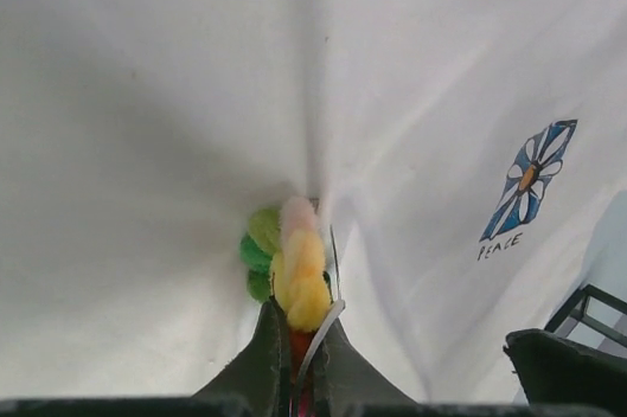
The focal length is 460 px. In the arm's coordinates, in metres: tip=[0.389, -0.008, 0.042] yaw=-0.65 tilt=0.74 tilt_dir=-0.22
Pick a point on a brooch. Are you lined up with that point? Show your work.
Brooch: at (300, 270)
Where the gripper would land, going straight down: (266, 285)
Error right in the image ≈ -0.009 m, ignoring height (the point only appears right of the landing spot because of the viewpoint)
Error up in the image ≈ 0.027 m
Image right, in the arm's axes = (cos(yaw), sin(yaw)) = (cos(-0.65), sin(-0.65)) = (0.796, -0.605)
Image up, in the arm's axes = (-sin(yaw), cos(yaw)) = (0.605, 0.796)
Move = error right * image right + error up * image up = -0.009 * (0.796, -0.605) + 0.027 * (0.605, 0.796) = (0.009, 0.027) m
New position = tip + move = (0.389, -0.008) + (0.009, 0.027) = (0.398, 0.019) m
Distance to move = sqrt(0.009^2 + 0.027^2) = 0.028 m
Lined up (within 0.02 m)? 0.028 >= 0.02, so no
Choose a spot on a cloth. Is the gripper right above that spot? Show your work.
Cloth: at (106, 151)
Where the gripper would land, going straight down: (266, 285)
Error right in the image ≈ -0.040 m
Error up in the image ≈ 0.058 m
Image right, in the arm's axes = (cos(yaw), sin(yaw)) = (cos(-0.65), sin(-0.65)) = (0.796, -0.605)
Image up, in the arm's axes = (-sin(yaw), cos(yaw)) = (0.605, 0.796)
Move = error right * image right + error up * image up = -0.040 * (0.796, -0.605) + 0.058 * (0.605, 0.796) = (0.003, 0.070) m
New position = tip + move = (0.389, -0.008) + (0.003, 0.070) = (0.392, 0.062) m
Distance to move = sqrt(0.003^2 + 0.070^2) = 0.070 m
Lined up (within 0.02 m)? 0.070 >= 0.02, so no
